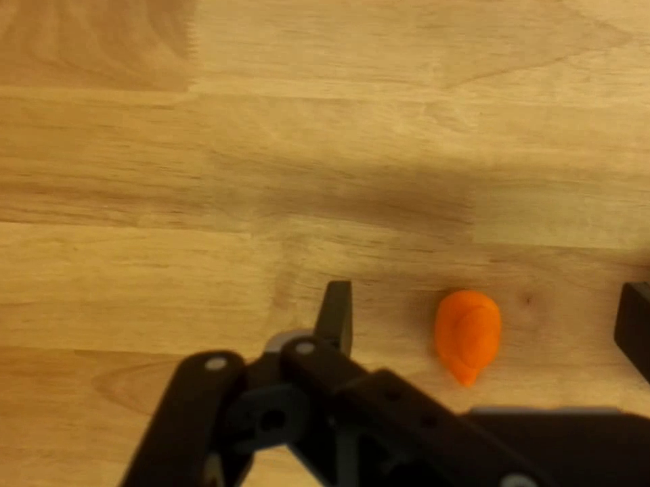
### Based on the photo, is the duck at [469, 334] narrow enough to grip with fingers that open to 0.77 inches? (yes/no)
No

### Should the duck at [469, 334] go left or right if it is to be horizontally centred in this photo?
Left

